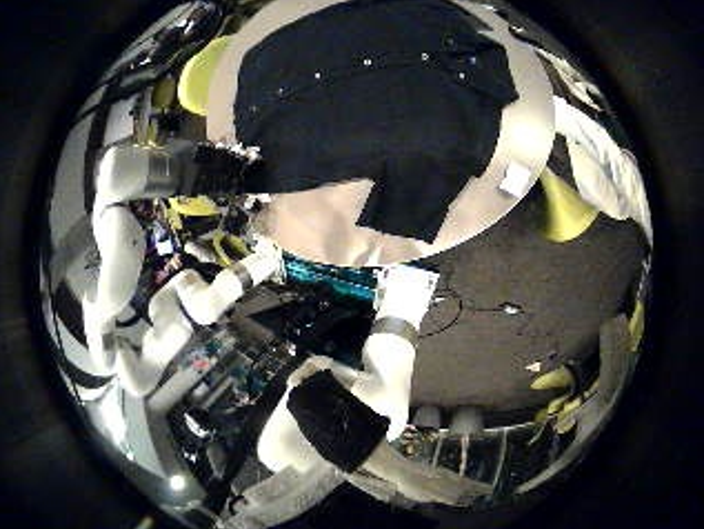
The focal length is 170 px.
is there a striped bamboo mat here nope
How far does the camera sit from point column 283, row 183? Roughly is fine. 321 mm
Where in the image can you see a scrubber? not in view
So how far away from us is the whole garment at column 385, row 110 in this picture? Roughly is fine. 189 mm
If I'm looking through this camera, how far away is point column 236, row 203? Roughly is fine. 314 mm
